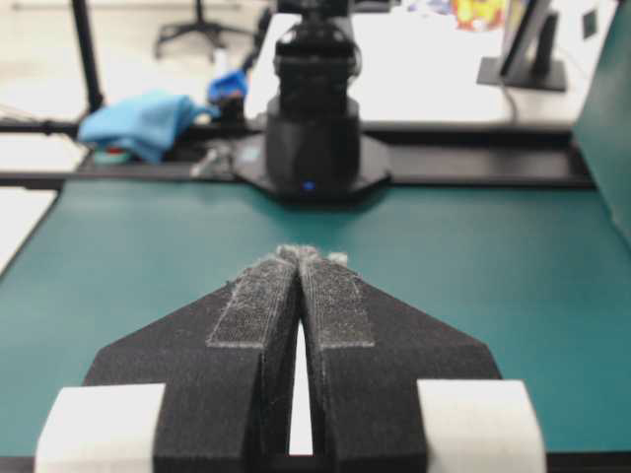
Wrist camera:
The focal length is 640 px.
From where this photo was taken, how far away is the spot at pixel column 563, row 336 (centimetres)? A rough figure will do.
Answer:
Maybe 59 centimetres.
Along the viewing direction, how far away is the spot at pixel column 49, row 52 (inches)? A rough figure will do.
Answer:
141 inches or so.
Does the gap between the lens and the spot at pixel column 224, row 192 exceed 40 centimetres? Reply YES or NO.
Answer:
YES
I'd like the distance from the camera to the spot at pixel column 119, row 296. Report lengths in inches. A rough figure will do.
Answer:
24 inches, roughly.
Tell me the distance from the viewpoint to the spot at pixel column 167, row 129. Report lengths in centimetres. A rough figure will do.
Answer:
About 88 centimetres.
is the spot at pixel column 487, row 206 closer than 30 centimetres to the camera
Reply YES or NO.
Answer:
NO
